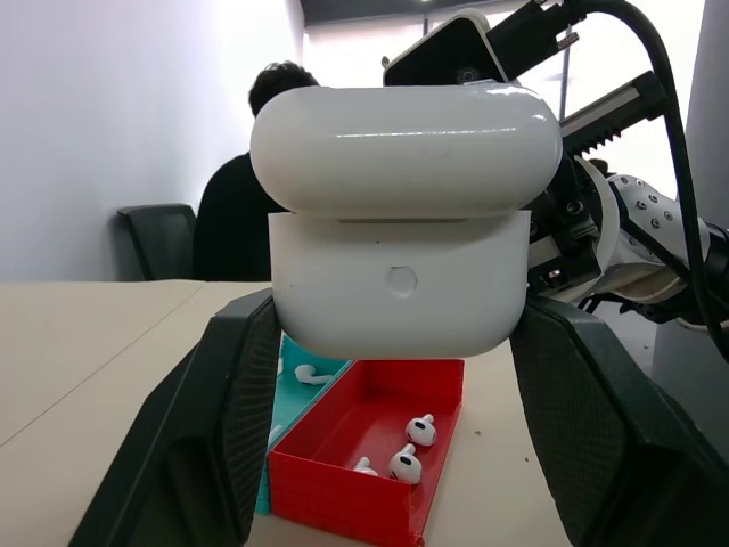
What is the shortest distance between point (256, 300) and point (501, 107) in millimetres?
58

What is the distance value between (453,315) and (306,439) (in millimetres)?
230

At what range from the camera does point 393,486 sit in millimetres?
215

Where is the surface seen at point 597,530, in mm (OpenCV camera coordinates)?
(34, 37, 65)

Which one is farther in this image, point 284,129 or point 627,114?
point 627,114

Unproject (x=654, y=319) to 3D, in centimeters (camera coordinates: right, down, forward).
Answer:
(17.7, 2.7, 27.2)

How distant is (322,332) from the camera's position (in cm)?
8.9

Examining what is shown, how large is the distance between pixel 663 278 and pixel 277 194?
236 millimetres

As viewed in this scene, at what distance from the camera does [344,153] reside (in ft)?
0.231

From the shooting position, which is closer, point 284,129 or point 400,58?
point 284,129

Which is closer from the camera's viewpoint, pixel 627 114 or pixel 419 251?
pixel 419 251

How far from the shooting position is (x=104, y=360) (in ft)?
1.522

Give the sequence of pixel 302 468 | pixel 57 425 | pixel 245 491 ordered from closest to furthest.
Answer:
pixel 245 491
pixel 302 468
pixel 57 425

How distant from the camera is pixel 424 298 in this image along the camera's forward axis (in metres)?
0.085

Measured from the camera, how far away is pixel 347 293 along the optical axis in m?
0.086

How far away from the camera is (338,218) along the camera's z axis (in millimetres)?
80

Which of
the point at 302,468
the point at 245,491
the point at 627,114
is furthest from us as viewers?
the point at 302,468

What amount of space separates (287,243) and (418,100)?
3.5 centimetres

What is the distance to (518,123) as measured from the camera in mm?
72

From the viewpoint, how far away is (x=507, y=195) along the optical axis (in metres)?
0.074

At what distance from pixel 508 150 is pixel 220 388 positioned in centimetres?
5.6

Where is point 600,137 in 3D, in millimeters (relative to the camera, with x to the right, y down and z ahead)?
(78, -46, 147)

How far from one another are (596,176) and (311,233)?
12.0cm
